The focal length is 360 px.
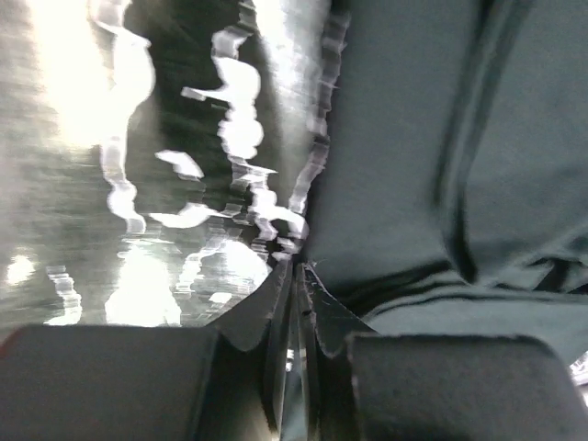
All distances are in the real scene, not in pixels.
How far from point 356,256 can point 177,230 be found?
0.233ft

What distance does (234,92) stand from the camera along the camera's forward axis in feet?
0.312

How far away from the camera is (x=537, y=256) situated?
0.513ft

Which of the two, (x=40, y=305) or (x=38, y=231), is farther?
(x=40, y=305)

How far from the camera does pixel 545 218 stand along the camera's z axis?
143 mm

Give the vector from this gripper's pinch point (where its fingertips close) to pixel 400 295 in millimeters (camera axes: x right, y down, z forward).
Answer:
(50, 13, 14)

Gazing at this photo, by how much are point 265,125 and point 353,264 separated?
7.3 cm

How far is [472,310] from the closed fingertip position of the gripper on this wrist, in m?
0.097

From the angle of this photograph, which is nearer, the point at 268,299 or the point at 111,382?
the point at 111,382

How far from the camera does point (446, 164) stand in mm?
121

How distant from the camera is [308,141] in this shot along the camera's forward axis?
111 millimetres

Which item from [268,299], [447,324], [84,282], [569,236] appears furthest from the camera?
[447,324]

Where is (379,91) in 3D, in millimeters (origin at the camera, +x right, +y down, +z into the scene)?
(25, -38, 104)

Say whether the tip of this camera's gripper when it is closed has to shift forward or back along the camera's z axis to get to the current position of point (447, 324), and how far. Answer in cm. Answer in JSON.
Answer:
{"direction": "forward", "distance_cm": 3.5}

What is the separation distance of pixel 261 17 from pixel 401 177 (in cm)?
6.8

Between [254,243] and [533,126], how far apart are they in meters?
0.104

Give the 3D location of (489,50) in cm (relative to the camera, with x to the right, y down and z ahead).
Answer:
(5.5, -4.9, 10.0)

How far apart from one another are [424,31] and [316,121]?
1.46 inches

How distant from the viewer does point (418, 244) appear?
0.476 feet

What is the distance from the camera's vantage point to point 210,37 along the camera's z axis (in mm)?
85

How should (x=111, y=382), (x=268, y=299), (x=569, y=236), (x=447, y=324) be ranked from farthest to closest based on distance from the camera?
(x=447, y=324) → (x=569, y=236) → (x=268, y=299) → (x=111, y=382)

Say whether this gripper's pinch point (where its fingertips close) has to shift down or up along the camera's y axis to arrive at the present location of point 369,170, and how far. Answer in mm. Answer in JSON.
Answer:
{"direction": "up", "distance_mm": 37}

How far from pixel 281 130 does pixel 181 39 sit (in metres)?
0.036

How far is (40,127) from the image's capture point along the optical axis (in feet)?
0.290

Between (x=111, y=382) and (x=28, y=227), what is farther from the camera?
(x=28, y=227)

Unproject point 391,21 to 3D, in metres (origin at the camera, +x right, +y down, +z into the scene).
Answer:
(0.025, -0.053, 0.092)

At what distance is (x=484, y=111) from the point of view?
0.109 metres
